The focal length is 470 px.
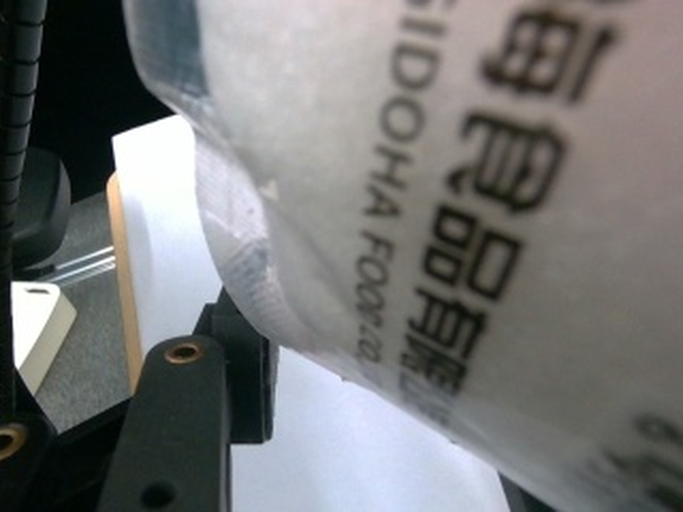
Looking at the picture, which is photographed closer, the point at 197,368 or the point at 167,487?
the point at 167,487

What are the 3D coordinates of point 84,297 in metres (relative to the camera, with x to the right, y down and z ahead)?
(-0.673, 0.109, 1.162)

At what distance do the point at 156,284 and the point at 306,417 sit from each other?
0.116m

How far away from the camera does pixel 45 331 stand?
101.4cm

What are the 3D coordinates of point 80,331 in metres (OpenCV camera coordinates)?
(-0.645, 0.187, 1.095)

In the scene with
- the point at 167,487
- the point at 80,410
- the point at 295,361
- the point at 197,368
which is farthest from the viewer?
the point at 80,410

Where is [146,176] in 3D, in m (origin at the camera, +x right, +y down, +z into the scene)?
(-0.136, -0.056, 0.312)

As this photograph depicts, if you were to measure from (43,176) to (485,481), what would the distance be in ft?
0.799

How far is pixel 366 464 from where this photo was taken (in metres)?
0.182

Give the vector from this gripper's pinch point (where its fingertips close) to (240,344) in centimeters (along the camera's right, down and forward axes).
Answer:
(-1.9, 1.0, -2.8)

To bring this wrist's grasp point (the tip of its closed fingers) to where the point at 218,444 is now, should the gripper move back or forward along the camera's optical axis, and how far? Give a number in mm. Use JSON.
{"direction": "back", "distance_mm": 54}

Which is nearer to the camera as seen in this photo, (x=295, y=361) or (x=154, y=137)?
(x=295, y=361)

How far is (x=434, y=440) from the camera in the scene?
18.4 centimetres

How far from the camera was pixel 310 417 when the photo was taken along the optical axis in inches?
7.70

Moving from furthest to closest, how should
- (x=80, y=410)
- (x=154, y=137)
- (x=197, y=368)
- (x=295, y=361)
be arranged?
(x=80, y=410), (x=154, y=137), (x=295, y=361), (x=197, y=368)

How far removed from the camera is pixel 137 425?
6.0 cm

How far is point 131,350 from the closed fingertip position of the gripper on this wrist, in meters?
0.166

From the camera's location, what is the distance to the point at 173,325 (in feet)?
0.763

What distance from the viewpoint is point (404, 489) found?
17.4 cm

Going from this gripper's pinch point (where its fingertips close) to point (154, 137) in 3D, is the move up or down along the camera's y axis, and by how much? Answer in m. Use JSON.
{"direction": "up", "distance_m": 0.095}

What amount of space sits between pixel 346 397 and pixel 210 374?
5.32 inches

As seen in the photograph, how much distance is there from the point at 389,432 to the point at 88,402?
1005 millimetres

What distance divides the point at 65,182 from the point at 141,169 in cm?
8.7

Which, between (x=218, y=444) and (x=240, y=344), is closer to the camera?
(x=218, y=444)

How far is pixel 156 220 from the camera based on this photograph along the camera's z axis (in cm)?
28.4

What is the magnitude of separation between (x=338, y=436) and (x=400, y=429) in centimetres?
2.5

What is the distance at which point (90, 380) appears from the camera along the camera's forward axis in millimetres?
1007
